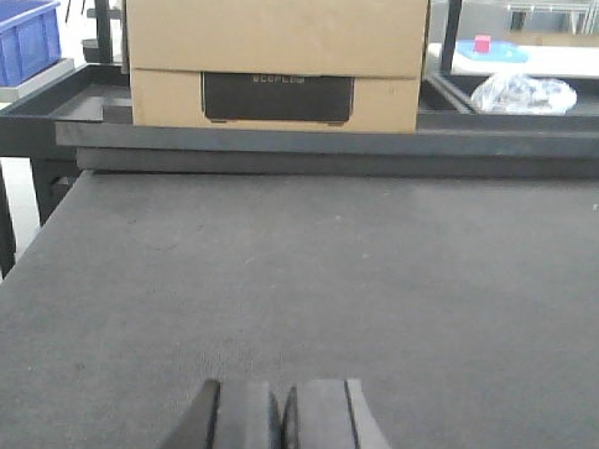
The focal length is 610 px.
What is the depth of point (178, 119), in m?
1.001
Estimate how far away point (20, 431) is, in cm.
49.6
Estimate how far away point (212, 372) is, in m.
0.563
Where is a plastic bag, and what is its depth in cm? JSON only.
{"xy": [505, 93], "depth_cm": 172.6}
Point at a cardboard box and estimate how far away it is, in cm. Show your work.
Pixel: (248, 56)
Opposite edges: (128, 53), (421, 61)
Apparent size = √((421 − 128)² + (61 − 53)²) = 293 px
Physical size ≈ 45.5 cm
Depth = focal length × physical size / apparent size = 610 × 45.5 / 293 = 94.7 cm
